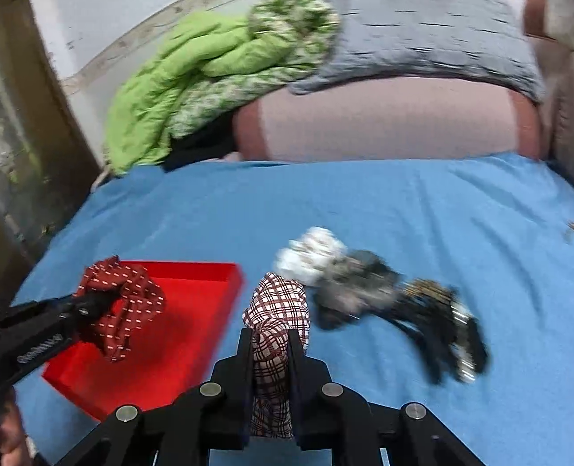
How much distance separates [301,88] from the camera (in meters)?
0.560

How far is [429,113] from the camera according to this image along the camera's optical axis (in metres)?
0.489

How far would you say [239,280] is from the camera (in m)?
0.323

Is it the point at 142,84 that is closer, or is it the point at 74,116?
the point at 142,84

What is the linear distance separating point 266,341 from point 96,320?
0.139m

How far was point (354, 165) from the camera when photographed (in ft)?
1.760

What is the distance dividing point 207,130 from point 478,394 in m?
0.769

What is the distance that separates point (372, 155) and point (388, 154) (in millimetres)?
36

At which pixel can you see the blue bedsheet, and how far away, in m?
(404, 208), 0.391 m

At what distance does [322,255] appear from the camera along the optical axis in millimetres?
281

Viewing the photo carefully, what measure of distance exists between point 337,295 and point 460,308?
11.8cm

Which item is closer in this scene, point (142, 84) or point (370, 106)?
point (370, 106)

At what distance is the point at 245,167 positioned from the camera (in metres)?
0.635

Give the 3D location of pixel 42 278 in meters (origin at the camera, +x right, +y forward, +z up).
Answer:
(-0.589, 0.455, -0.090)

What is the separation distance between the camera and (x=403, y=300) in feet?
0.755

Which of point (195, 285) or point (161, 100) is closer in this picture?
point (195, 285)

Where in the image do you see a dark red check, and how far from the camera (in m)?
(278, 323), 0.119 m

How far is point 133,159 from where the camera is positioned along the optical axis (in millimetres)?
706

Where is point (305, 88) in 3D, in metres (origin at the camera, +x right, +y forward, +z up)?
(0.047, 0.555, 0.329)
